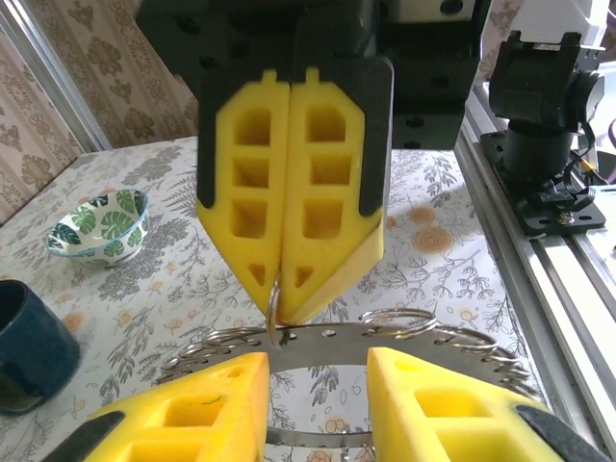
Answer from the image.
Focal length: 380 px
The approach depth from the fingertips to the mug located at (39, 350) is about 6 in.
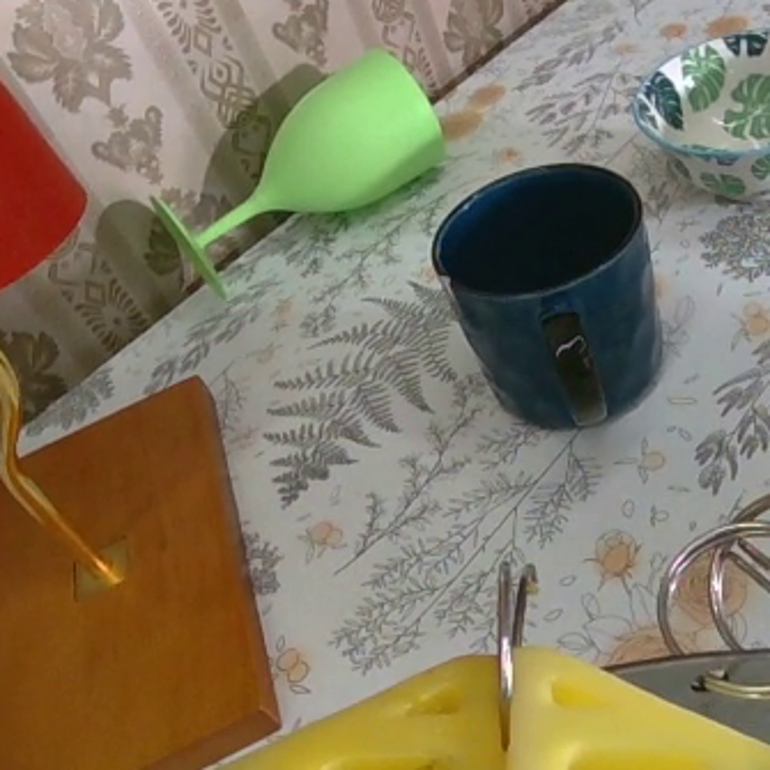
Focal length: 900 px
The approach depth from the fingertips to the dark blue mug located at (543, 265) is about 13 in.
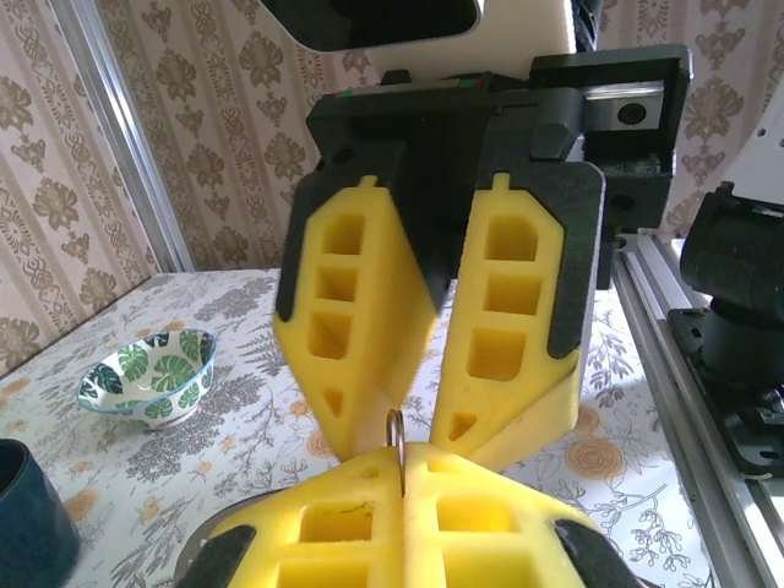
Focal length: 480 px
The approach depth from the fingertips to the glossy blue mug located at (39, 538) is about 5 in.
